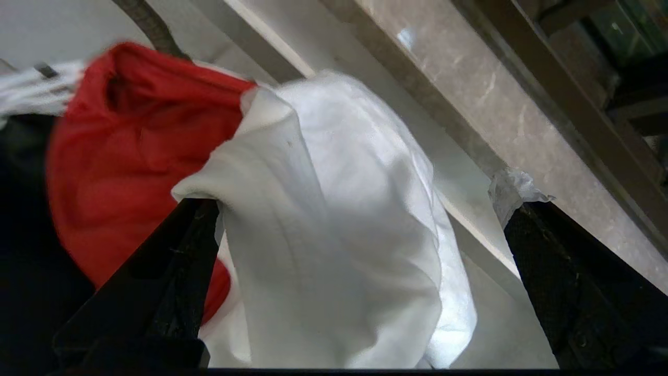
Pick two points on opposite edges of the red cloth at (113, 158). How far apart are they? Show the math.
Real span ~ 11.7 cm
Edges: (56, 229), (191, 63)
Apparent span = sqrt((191 - 56)**2 + (229 - 63)**2) = 214 px
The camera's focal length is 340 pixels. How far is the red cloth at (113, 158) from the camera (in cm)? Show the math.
Distance = focal length * real span / apparent span = 340 * 11.7 / 214 = 18.6 cm
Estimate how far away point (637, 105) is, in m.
0.34
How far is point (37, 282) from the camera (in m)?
0.17
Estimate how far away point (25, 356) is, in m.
0.16
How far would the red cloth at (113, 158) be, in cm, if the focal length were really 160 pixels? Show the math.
Distance = focal length * real span / apparent span = 160 * 11.7 / 214 = 8.7 cm
